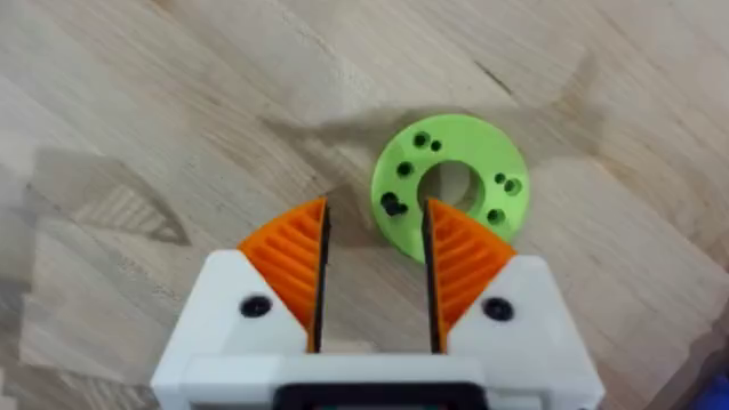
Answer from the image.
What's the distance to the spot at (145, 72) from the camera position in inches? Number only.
10

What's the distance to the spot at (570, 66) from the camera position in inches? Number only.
10

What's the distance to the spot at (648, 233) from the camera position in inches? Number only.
10

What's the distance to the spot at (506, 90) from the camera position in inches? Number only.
10

